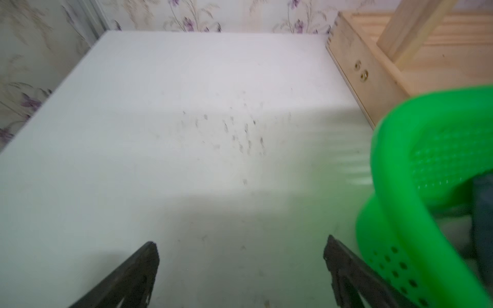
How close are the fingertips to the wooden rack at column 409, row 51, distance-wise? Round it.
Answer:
The wooden rack at column 409, row 51 sits 25 centimetres from the gripper's fingertips.
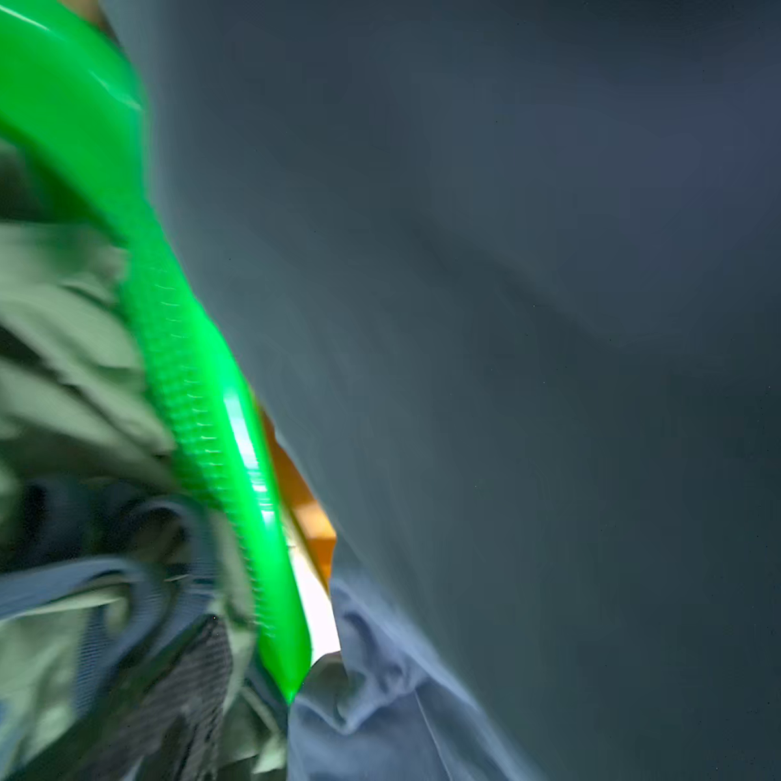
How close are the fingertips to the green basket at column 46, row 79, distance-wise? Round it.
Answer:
The green basket at column 46, row 79 sits 22 centimetres from the gripper's fingertips.
